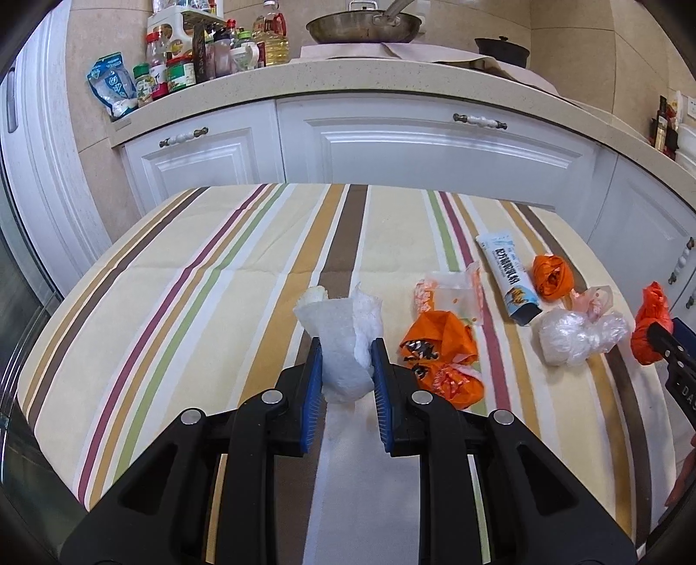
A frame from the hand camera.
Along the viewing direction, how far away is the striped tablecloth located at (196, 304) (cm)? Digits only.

23.0

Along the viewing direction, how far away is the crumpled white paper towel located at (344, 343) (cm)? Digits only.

11.4

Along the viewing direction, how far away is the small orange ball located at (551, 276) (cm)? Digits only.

20.7

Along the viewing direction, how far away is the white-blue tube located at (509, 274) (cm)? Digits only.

21.5

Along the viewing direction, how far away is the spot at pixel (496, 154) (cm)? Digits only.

46.6

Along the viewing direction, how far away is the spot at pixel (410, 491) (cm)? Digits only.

11.6

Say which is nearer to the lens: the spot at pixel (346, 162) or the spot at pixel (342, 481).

spot at pixel (342, 481)

